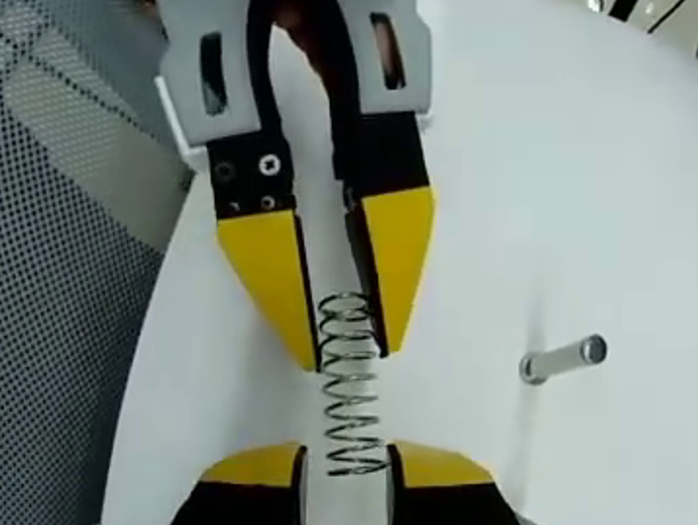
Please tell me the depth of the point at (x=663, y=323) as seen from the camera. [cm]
Looks like 19.8 cm.

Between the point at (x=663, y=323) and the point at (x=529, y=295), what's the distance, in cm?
roughly 10.1 cm

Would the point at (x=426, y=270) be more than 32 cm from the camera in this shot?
No

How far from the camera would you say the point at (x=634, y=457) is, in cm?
16.8 cm.

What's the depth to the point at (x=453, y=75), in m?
Maybe 0.265 m.

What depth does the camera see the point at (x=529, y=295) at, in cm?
Its depth is about 20.4 cm.

